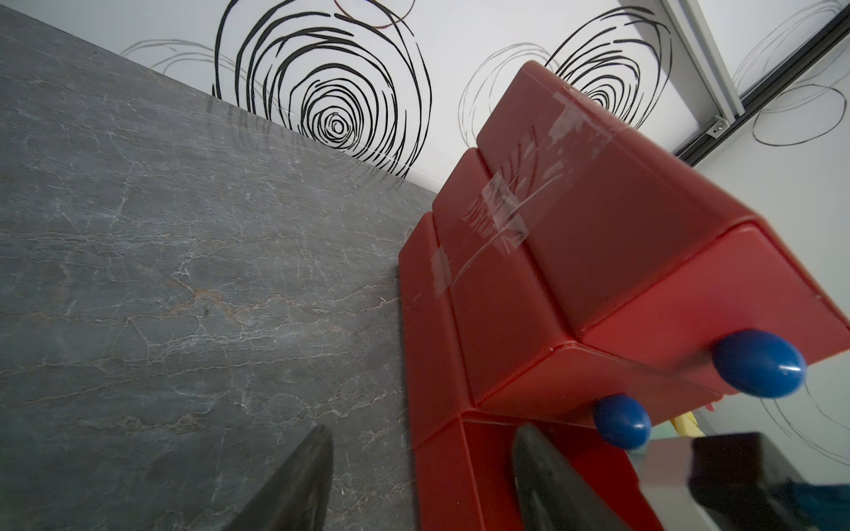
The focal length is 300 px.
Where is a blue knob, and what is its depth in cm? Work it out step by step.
Position in the image: (759, 363)
Endpoints: (749, 394), (766, 331)
Size in pixels = √((766 - 749)² + (394 - 331)²) = 65 px
Actual size ≈ 2.8 cm
Depth = focal length × actual size / size in pixels = 300 × 2.8 / 65 = 12.9 cm
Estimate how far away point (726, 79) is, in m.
0.559
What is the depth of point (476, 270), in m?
0.210
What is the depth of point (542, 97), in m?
0.204
